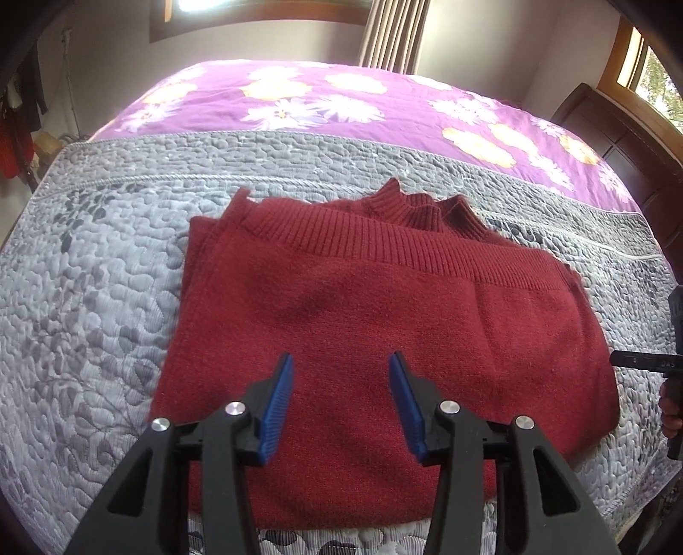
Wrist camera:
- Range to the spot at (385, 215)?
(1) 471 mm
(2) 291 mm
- 2
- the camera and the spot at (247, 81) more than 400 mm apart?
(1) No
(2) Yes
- 2
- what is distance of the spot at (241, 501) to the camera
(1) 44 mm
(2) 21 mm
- 1
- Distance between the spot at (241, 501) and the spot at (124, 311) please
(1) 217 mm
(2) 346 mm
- 1
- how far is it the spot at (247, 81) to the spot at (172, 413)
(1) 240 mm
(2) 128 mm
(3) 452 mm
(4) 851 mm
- 4
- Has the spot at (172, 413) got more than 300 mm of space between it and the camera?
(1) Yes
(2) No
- 2
